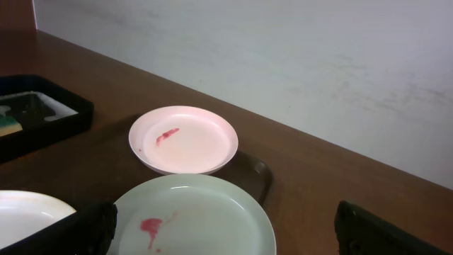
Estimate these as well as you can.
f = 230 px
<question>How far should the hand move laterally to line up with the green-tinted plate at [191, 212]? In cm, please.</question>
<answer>Left: 4.4 cm.</answer>
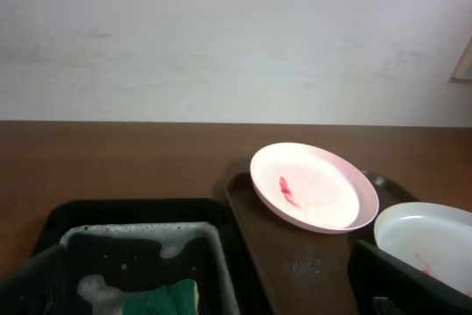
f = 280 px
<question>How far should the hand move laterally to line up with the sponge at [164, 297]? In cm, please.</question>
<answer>Left: 3.9 cm.</answer>
